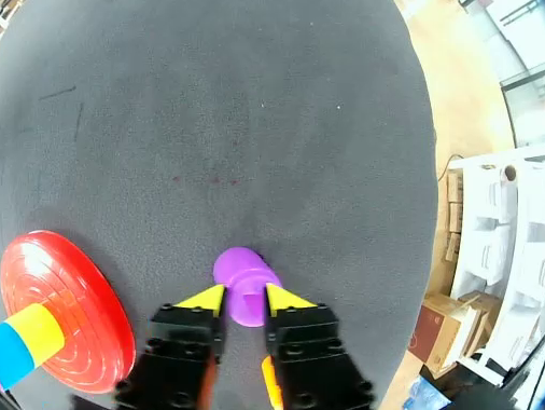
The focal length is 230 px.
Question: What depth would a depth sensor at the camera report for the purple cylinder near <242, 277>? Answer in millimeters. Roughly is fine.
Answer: Approximately 107 millimetres.

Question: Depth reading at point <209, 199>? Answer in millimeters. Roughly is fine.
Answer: Roughly 152 millimetres.

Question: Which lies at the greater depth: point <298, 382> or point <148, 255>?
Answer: Point <148, 255>, by depth.

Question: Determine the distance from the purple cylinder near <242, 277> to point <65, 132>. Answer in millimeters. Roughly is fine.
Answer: I'd say 193 millimetres.

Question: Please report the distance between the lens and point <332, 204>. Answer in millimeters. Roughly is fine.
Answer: Close to 166 millimetres.

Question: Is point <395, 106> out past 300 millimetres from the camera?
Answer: no

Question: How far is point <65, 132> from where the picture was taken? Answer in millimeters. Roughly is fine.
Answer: Roughly 128 millimetres from the viewpoint.

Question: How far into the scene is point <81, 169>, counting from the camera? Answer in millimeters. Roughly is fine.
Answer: Close to 133 millimetres.

